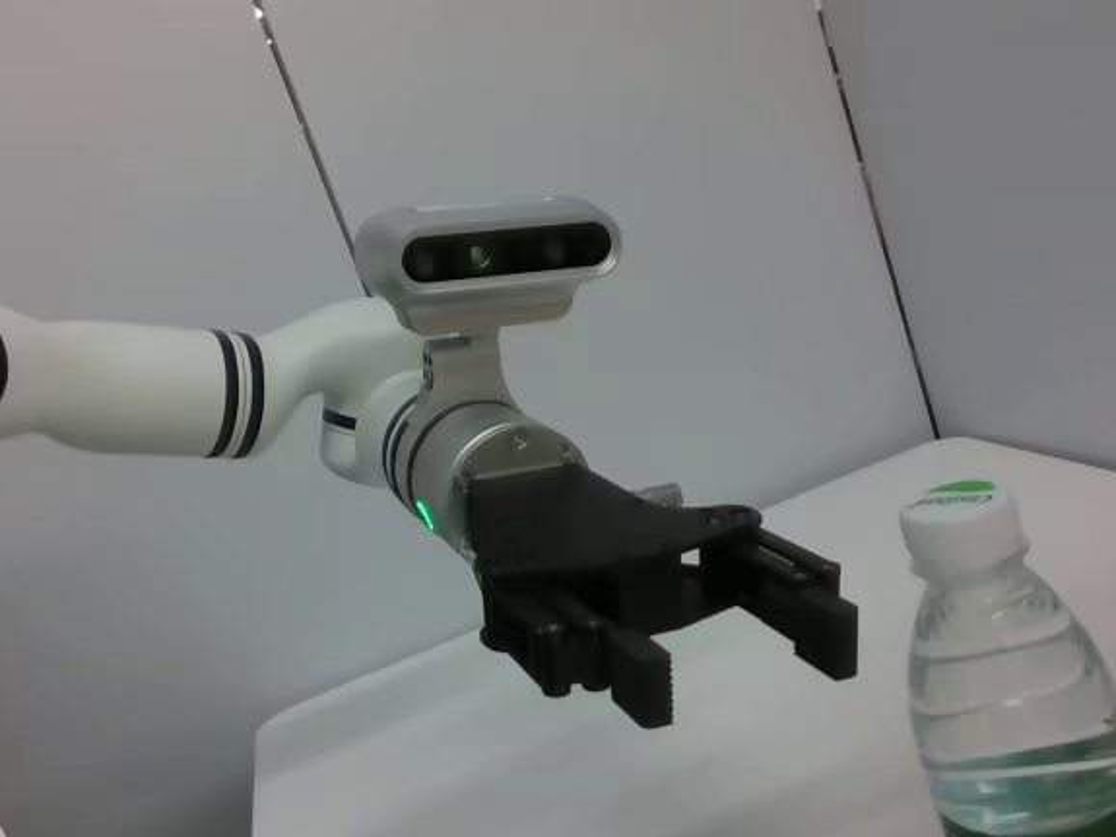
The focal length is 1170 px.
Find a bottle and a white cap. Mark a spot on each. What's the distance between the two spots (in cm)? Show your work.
Bottle: at (1010, 680), depth ≈ 34.2 cm
White cap: at (963, 525), depth ≈ 33.5 cm
Gap across the image ≈ 4.8 cm
Depth gap = 34.2 − 33.5 = 0.7 cm
Total distance = √(gap across the image² + depth gap²) = √(4.8² + 0.7²) = 4.9 cm
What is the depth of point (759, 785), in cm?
57.4
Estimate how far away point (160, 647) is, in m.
0.864
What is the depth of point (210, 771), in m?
0.888
